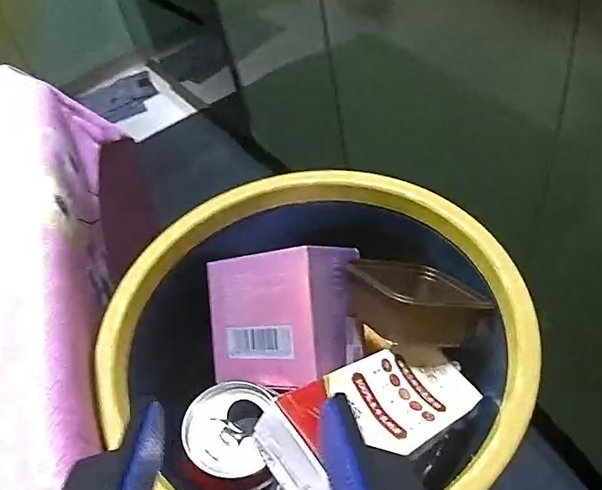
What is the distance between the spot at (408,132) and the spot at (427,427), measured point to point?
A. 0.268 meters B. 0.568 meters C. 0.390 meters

B

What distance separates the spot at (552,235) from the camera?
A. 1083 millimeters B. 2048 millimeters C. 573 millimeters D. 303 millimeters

C

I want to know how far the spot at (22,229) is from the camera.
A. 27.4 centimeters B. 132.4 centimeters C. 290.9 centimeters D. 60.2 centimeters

A

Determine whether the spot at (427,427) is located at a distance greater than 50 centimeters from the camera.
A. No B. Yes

A

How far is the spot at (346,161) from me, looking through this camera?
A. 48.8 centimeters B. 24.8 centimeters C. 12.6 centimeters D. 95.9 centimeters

D

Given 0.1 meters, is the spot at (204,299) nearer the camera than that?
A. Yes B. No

B

